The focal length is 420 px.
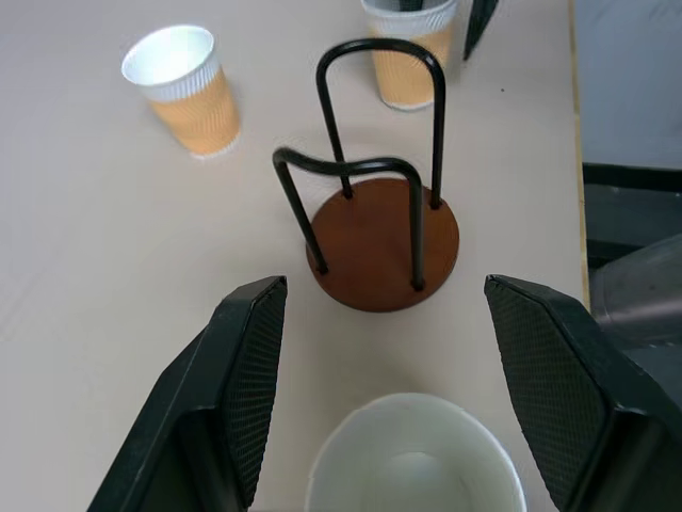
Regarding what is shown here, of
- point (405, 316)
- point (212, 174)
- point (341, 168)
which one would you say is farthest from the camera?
point (212, 174)

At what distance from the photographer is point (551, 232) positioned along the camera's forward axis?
10.87 inches

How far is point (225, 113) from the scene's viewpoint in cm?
34.0

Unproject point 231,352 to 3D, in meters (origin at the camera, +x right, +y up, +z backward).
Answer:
(-0.018, -0.015, -0.067)

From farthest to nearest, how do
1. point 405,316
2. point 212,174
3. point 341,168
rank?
point 212,174 > point 405,316 > point 341,168

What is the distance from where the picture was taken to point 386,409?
0.169m

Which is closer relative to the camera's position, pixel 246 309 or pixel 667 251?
pixel 246 309

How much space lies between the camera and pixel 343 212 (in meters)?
0.304

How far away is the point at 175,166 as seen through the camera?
367 mm

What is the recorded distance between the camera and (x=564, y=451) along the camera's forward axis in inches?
2.70

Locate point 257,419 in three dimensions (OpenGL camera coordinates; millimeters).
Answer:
(-15, -29, -76)

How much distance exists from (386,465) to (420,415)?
2.43 inches

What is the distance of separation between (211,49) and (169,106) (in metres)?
0.052

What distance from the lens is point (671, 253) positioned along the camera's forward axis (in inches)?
14.29

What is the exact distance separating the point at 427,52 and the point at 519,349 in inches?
6.23

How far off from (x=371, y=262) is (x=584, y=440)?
0.716 feet

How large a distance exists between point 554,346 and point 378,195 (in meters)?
0.243

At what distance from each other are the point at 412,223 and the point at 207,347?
153 millimetres

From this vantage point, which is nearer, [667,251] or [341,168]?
[341,168]

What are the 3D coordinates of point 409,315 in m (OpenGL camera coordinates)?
(0.043, -0.036, -0.264)

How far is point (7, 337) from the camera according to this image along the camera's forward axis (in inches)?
12.20

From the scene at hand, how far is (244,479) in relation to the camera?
0.069 m

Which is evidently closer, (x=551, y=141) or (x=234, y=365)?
(x=234, y=365)
